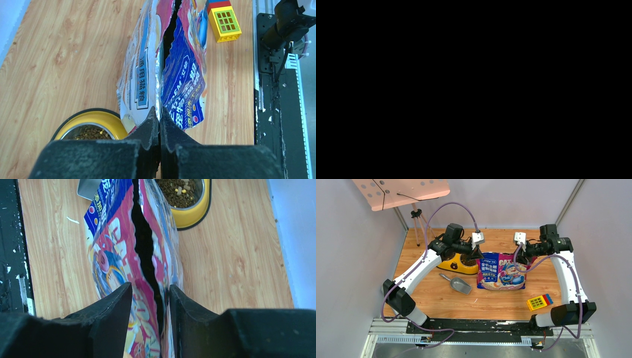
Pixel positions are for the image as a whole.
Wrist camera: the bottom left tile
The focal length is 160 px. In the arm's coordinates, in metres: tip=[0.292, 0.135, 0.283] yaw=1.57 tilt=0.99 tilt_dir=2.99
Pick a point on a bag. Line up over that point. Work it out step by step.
Bag: at (111, 253)
Spot straight below the gripper: (150, 286)
Error right in the image ≈ -0.037 m
Error up in the image ≈ 0.038 m
Image right, in the arm's axes = (cos(yaw), sin(yaw)) = (cos(1.57), sin(1.57)) = (0.001, 1.000)
Image up, in the arm's axes = (-sin(yaw), cos(yaw)) = (-1.000, 0.001)
Move = error right × image right + error up × image up = -0.037 × (0.001, 1.000) + 0.038 × (-1.000, 0.001) = (-0.038, -0.037) m
New position = tip + move = (0.292, 0.135) + (-0.038, -0.037) = (0.254, 0.098) m
Length of the move = √((-0.038)² + (-0.037)²) = 0.053 m
Lined up before the move (within 0.02 m)? 0.053 ≥ 0.02, so no
